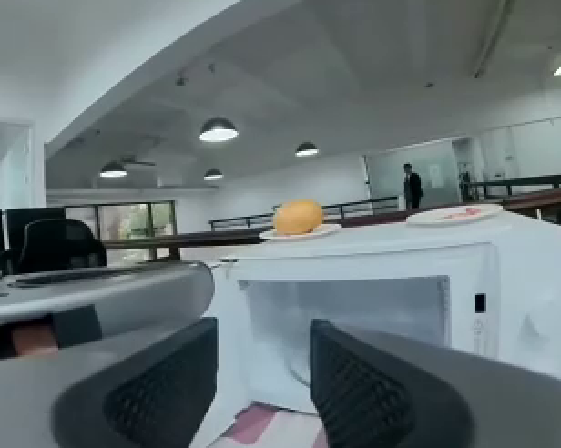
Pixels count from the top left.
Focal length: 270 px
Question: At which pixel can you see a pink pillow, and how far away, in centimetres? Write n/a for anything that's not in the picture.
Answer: n/a

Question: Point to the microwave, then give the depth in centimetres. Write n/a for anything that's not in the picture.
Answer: <408, 294>, 55 centimeters

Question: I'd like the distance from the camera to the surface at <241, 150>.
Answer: It's 585 centimeters away.

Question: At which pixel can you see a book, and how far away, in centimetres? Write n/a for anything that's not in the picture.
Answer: n/a

